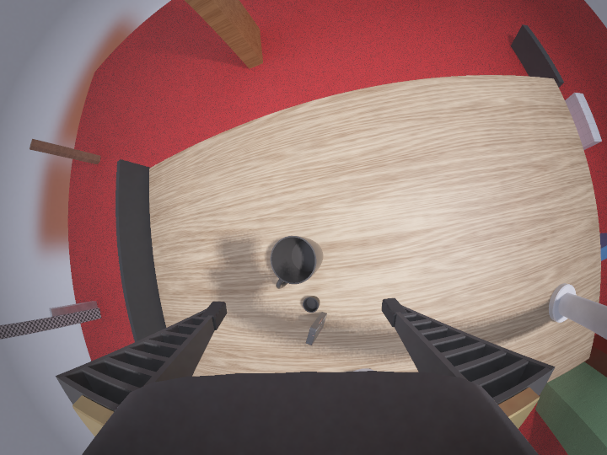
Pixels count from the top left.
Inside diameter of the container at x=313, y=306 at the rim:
2.8 cm
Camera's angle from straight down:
17 degrees
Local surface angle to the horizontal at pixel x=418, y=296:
0 degrees
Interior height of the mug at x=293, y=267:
8.2 cm
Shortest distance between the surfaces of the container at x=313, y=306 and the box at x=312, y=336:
1.0 cm
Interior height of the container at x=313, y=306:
1.5 cm
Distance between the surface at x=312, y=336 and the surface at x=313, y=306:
9.2 cm
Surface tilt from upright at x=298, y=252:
89 degrees
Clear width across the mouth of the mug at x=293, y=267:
7.7 cm
